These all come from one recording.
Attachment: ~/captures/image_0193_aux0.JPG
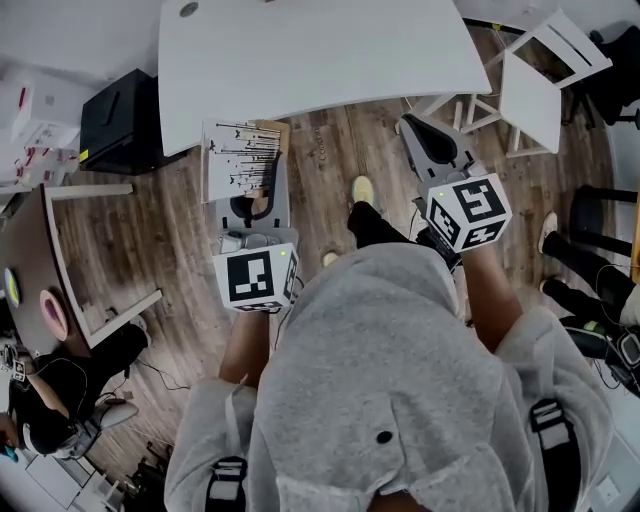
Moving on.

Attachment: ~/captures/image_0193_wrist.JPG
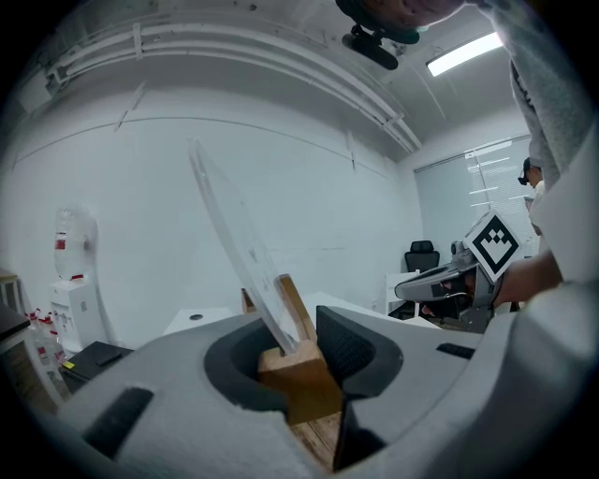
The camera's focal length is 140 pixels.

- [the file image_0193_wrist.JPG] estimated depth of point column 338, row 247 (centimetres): 130.1
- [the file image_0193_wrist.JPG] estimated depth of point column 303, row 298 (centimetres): 83.0
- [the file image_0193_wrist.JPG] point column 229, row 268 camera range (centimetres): 87.0
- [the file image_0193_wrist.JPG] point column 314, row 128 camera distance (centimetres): 130.2
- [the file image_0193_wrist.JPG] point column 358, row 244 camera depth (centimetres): 143.6
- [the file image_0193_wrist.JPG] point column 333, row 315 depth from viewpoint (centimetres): 9.2
